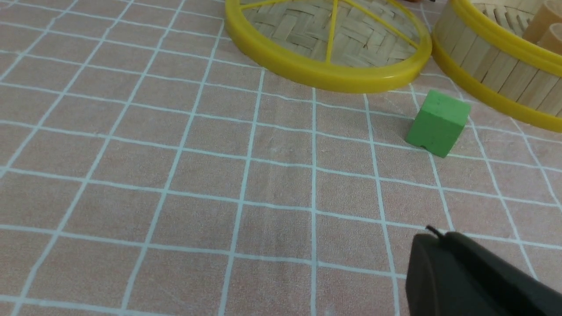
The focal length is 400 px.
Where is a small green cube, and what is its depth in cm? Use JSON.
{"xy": [438, 122], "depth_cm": 30.5}
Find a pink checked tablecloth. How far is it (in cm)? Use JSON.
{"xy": [176, 198], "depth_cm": 24.7}
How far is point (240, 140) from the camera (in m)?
0.294
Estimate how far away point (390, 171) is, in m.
0.297
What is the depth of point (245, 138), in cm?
29.6
